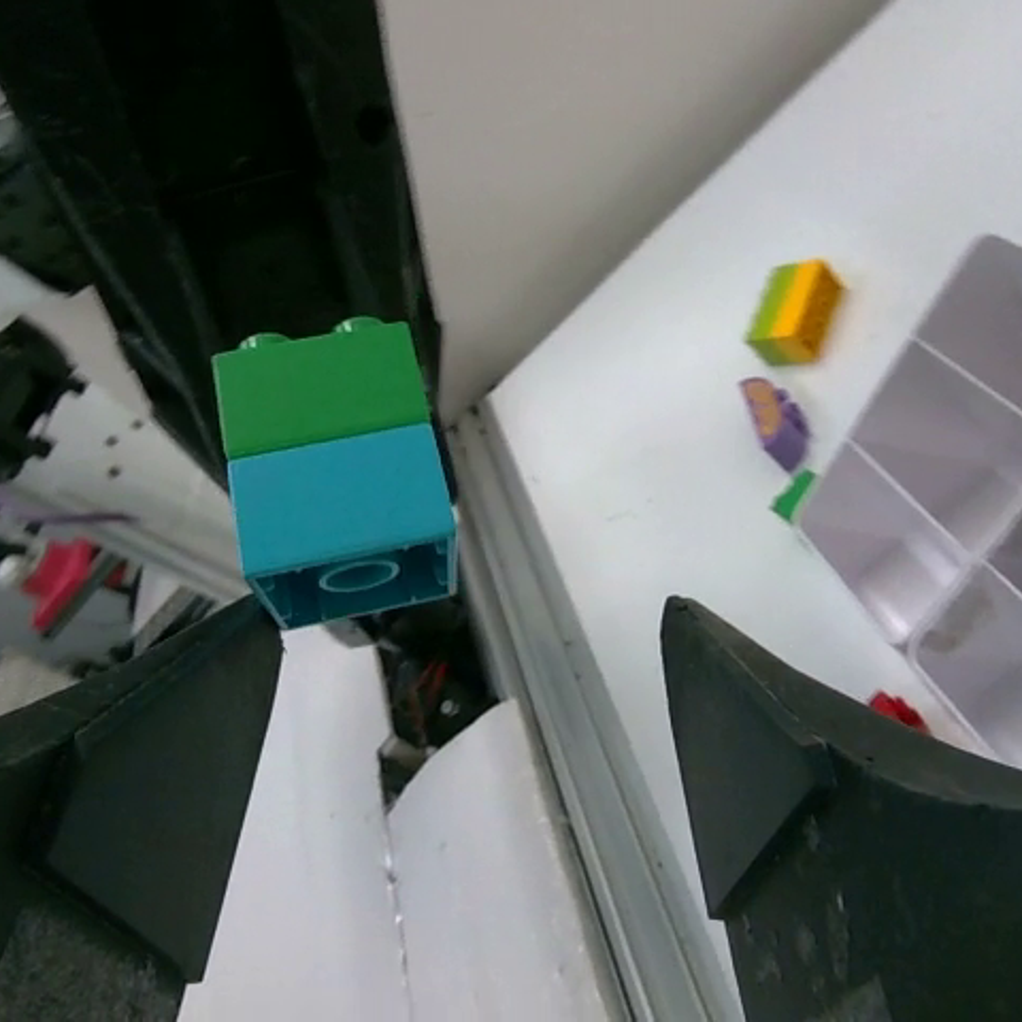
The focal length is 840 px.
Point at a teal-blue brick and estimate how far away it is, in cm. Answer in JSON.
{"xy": [341, 522], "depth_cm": 12.2}
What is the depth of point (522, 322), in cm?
86.6
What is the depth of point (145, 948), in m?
0.093
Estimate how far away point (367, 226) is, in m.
0.176
